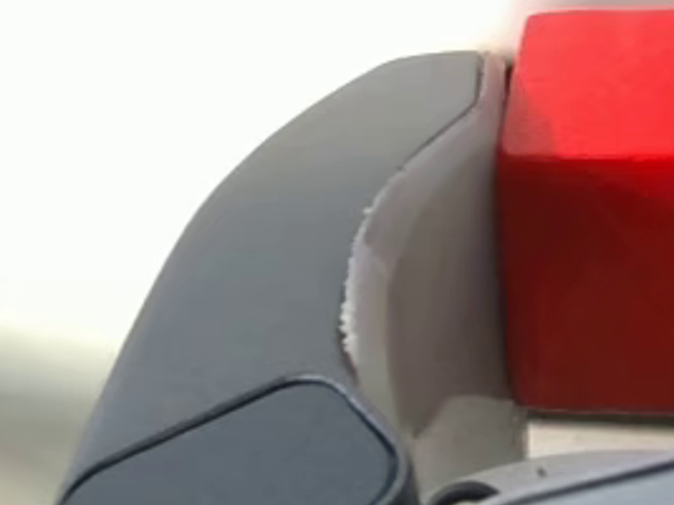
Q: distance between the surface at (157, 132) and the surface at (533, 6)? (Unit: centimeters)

The surface at (157, 132) and the surface at (533, 6) are 8.9 cm apart.

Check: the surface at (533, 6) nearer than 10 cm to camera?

No.

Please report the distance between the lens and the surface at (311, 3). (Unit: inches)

The z-distance from the camera to the surface at (311, 3) is 7.5 in.

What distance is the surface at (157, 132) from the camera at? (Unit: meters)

Measured from the camera, the surface at (157, 132) is 0.222 m away.

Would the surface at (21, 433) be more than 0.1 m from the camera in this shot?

Yes.

